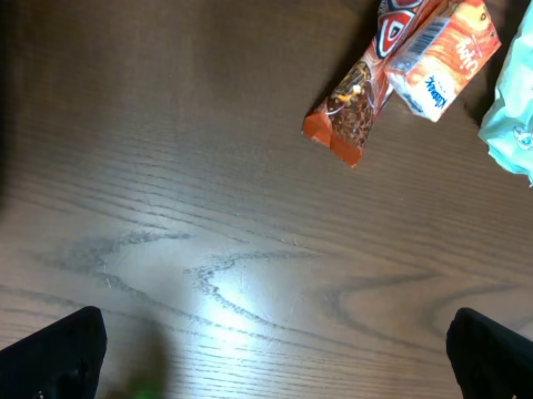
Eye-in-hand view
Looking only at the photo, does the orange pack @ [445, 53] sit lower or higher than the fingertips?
Higher
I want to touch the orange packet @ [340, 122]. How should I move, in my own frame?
4.6 centimeters to the right, 1.1 centimeters up and 17.8 centimeters forward
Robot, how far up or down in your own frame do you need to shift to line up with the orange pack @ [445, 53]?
5.5 centimeters up
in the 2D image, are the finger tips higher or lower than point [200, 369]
Higher
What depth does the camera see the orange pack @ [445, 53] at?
23.3 centimeters
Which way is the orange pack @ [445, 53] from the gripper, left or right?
Right
